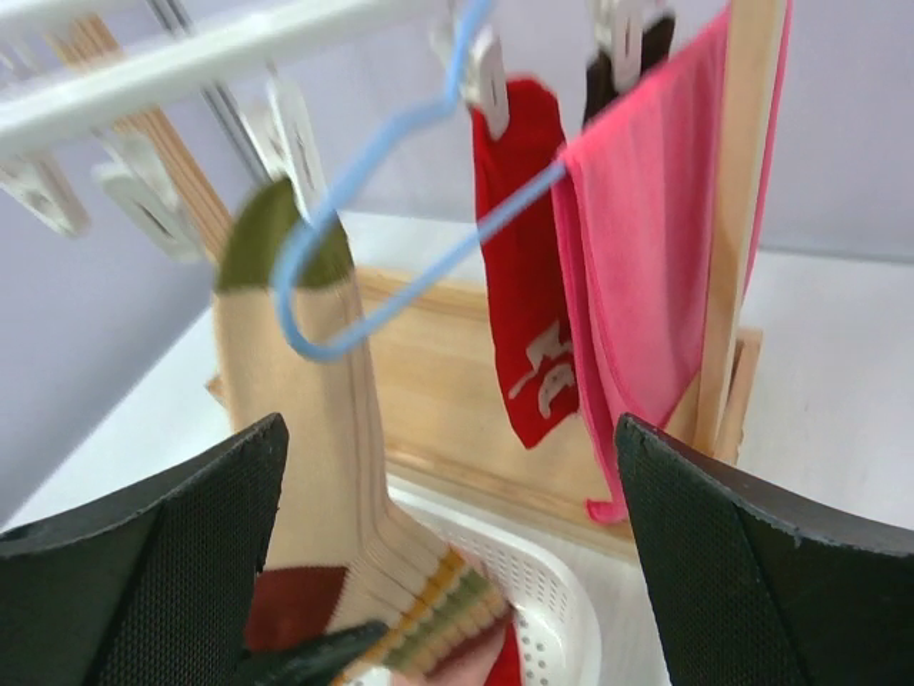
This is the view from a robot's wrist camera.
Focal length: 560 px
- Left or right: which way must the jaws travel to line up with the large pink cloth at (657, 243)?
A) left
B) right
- B
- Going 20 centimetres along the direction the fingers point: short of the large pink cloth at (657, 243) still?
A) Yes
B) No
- B
